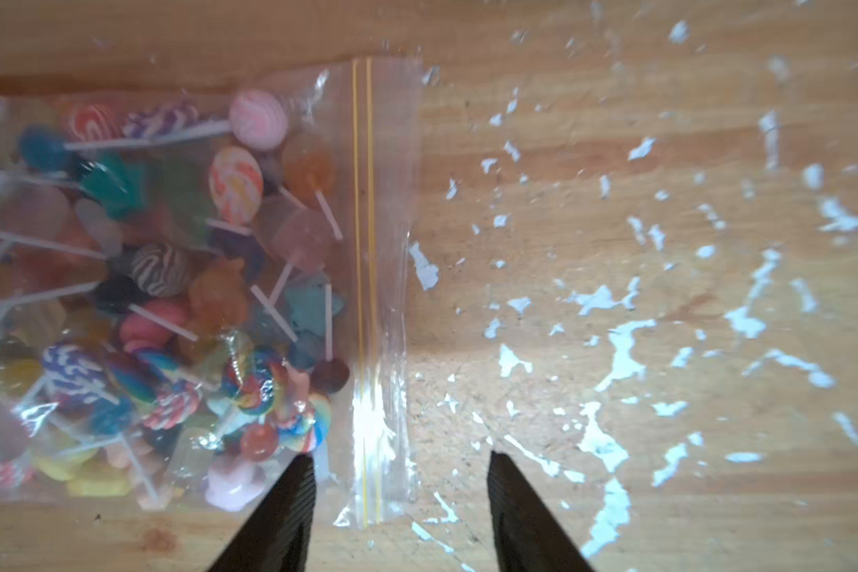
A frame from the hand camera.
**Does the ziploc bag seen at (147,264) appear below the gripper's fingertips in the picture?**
no

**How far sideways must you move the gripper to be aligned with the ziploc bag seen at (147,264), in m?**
left: 0.11 m

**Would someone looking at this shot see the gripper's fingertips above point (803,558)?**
yes

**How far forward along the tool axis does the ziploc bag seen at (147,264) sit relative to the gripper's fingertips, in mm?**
73 mm

